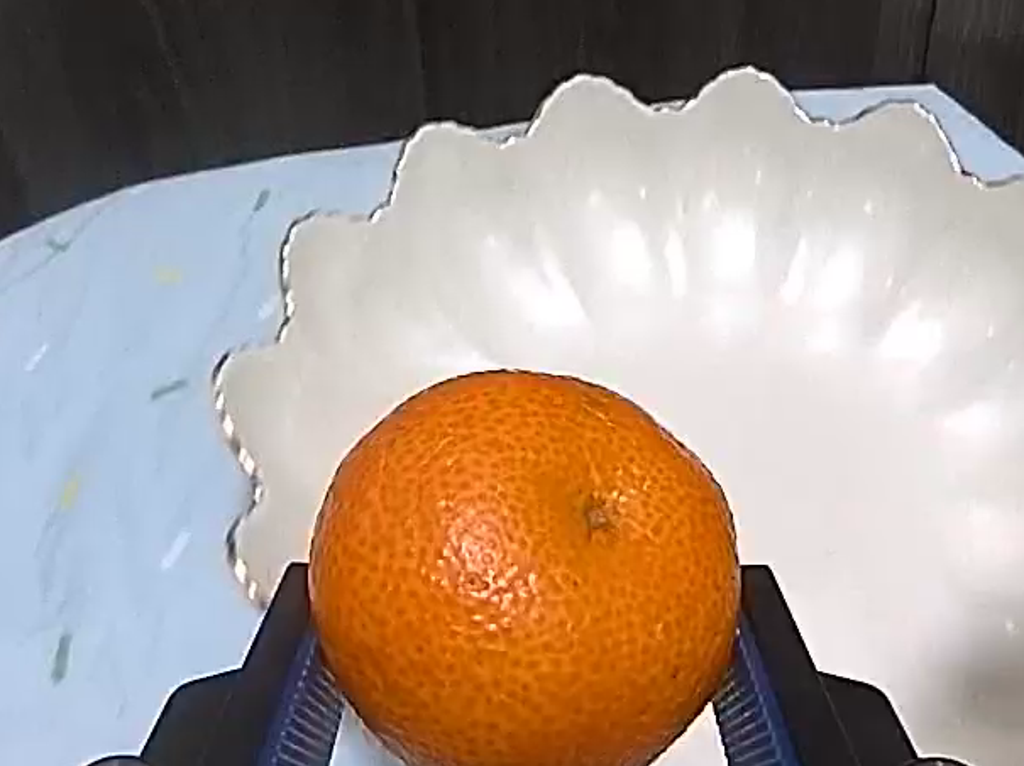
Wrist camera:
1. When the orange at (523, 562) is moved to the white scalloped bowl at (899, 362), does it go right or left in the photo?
Right.
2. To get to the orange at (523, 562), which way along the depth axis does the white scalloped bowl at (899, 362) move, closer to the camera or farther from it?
Closer.
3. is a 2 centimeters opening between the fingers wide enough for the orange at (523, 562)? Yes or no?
No.
